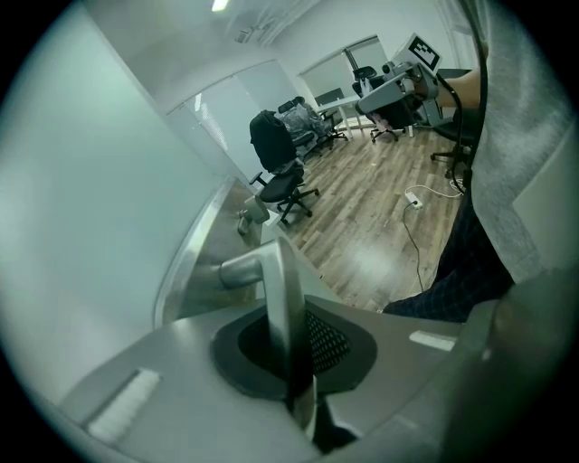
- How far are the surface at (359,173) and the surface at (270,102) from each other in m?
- about 2.5 metres
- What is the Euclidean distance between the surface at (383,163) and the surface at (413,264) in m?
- about 1.4 metres
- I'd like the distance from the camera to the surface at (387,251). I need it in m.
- about 0.9 metres
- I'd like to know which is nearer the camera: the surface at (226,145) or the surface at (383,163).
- the surface at (383,163)
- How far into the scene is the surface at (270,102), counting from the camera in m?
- about 2.3 metres
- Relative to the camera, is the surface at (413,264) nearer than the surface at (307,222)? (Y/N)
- Y
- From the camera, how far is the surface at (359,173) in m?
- about 1.6 metres
